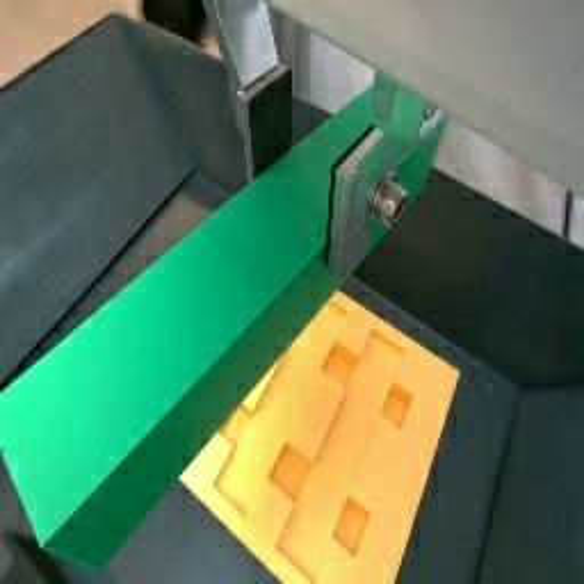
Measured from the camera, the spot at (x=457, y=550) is 36.0 cm away.
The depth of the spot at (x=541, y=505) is 34.1 cm.
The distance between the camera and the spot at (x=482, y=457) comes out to 39.9 cm.
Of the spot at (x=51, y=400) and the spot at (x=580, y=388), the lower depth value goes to the spot at (x=51, y=400).
